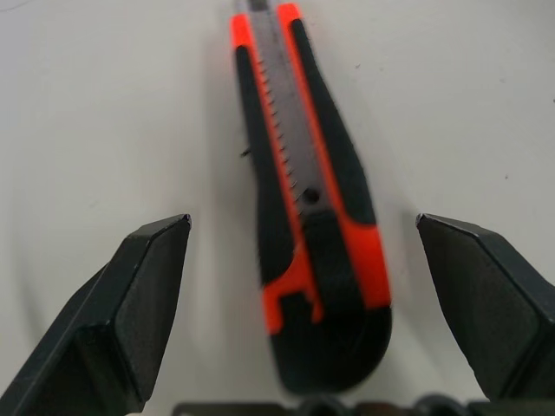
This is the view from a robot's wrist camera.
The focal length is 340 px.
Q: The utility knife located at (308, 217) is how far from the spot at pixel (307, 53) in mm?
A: That's roughly 61 millimetres.
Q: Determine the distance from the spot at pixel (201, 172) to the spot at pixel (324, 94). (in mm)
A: It's about 50 millimetres.
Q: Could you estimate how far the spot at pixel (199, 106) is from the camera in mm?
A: Close to 131 millimetres.
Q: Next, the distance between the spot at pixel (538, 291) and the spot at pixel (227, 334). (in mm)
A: 78 millimetres or so.
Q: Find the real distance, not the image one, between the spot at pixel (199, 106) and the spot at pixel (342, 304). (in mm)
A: About 90 millimetres, straight-line.
